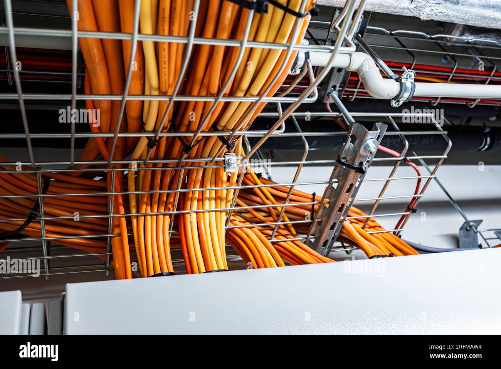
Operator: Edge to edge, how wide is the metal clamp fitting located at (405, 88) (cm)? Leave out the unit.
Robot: 2.2
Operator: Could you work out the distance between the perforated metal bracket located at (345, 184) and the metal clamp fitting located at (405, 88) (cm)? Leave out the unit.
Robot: 19.7
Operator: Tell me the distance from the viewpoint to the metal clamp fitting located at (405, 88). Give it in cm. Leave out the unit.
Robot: 84.0
